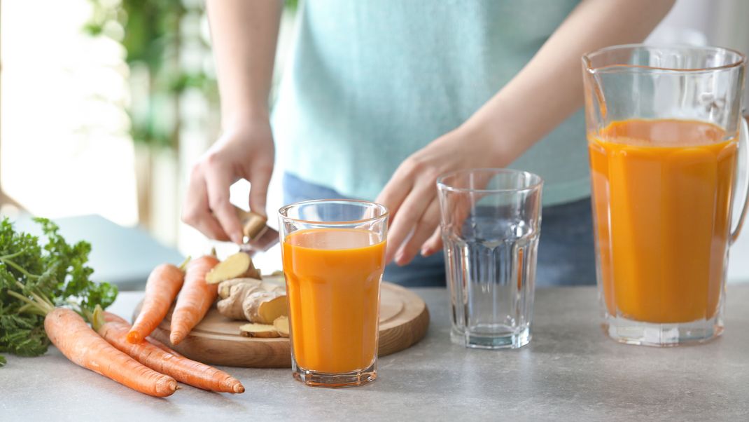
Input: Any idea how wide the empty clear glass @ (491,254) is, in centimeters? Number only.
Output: 7.3
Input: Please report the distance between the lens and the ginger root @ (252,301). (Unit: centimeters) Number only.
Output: 114.6
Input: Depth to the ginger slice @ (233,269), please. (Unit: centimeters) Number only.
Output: 122.0
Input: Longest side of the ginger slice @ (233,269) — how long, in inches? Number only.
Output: 1.7
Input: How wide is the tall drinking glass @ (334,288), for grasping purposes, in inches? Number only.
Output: 2.7
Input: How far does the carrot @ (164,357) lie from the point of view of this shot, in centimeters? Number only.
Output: 110.1
